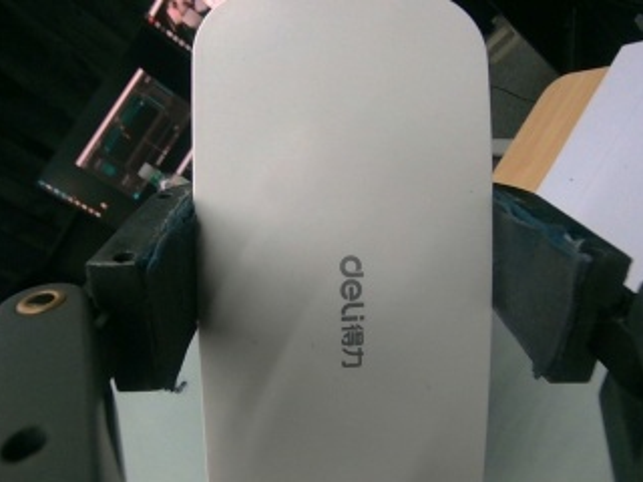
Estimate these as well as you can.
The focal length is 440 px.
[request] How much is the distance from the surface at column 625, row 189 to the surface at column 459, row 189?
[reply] ~13.1 inches
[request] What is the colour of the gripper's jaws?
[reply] Black or dark grey
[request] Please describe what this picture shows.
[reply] A dark two-jawed gripper holds a pale, rounded-cornered object marked "deli 得力", with a lit screen in the background on the left.
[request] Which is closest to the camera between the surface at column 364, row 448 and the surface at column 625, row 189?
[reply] The surface at column 364, row 448 is closer.
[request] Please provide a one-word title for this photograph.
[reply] Grasp
